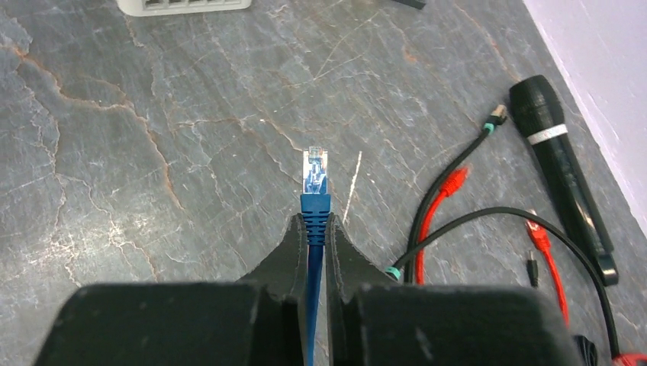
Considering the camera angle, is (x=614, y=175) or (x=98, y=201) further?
(x=614, y=175)

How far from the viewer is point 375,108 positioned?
0.30m

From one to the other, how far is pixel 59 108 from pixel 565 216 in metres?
0.46

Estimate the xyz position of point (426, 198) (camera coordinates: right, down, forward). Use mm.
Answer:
(93, 13, 291)

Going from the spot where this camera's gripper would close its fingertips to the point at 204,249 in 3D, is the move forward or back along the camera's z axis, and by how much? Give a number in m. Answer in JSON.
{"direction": "forward", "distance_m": 0.063}

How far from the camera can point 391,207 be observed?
0.28m

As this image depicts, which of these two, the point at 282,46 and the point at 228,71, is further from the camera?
the point at 282,46

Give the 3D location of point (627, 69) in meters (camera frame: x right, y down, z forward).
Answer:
(0.381, -0.144, 0.408)

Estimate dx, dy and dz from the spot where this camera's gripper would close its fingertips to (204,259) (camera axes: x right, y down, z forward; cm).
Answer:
(-7.4, 3.1, 6.2)

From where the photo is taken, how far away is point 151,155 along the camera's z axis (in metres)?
0.22

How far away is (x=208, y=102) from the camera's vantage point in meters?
0.24

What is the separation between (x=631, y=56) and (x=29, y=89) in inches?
23.73

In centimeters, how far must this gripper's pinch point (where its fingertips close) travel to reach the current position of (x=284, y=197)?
9.9

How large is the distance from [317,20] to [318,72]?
0.06 m

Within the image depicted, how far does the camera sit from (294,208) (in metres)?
0.25

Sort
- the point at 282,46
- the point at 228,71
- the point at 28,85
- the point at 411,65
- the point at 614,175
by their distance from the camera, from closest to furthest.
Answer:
1. the point at 28,85
2. the point at 228,71
3. the point at 282,46
4. the point at 411,65
5. the point at 614,175

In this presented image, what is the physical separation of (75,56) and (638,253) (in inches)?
24.12

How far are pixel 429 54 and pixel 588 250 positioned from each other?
0.875 ft

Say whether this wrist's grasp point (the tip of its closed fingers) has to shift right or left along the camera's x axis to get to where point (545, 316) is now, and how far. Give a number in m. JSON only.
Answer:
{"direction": "right", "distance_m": 0.023}

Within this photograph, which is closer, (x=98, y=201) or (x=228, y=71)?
(x=98, y=201)

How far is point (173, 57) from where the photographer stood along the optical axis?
0.24 metres

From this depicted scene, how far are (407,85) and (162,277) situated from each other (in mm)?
274

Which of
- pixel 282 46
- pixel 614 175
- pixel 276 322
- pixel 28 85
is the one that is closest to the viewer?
pixel 276 322

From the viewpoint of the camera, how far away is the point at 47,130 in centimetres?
19.7

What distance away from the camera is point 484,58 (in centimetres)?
39.5

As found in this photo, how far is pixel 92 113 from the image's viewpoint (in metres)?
0.21

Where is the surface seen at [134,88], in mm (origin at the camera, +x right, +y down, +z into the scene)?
(-129, -66, 225)
